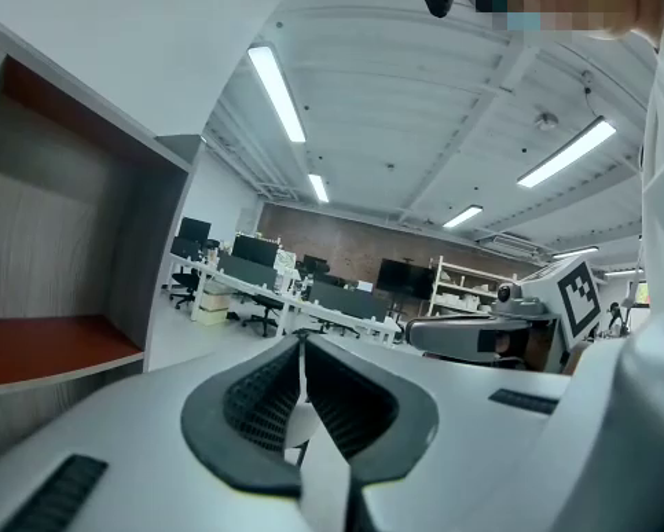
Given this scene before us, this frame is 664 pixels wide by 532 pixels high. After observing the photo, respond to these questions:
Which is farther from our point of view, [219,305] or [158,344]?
[219,305]

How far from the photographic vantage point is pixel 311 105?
192.9 centimetres

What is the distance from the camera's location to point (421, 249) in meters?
4.982

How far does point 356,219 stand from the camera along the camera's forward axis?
4.911 metres

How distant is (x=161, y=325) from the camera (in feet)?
6.213

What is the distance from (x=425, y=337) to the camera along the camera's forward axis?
0.175 metres

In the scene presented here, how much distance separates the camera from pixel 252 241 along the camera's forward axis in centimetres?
243.2

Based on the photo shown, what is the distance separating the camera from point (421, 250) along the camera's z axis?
498.1 cm

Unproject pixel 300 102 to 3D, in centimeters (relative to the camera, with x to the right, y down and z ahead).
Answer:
(-30.3, -184.5, 190.0)

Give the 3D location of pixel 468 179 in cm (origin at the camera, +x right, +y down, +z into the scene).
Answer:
(206.1, -120.9, 271.9)

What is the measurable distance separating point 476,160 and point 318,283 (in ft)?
8.169

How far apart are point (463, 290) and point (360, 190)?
319.0 centimetres

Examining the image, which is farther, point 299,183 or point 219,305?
point 299,183

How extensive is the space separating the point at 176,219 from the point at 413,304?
16.815 feet

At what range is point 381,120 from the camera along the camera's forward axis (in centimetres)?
200.7

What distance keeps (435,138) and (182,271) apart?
4113 mm

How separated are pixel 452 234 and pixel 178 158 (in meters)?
5.747

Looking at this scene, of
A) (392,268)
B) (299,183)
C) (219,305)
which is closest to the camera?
(219,305)

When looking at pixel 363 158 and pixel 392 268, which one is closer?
pixel 363 158

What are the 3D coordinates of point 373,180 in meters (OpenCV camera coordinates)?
(0.792, -1.547, 3.634)

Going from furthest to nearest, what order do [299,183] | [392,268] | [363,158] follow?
[392,268] > [299,183] > [363,158]

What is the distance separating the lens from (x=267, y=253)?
2.412m

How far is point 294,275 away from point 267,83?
208.7cm
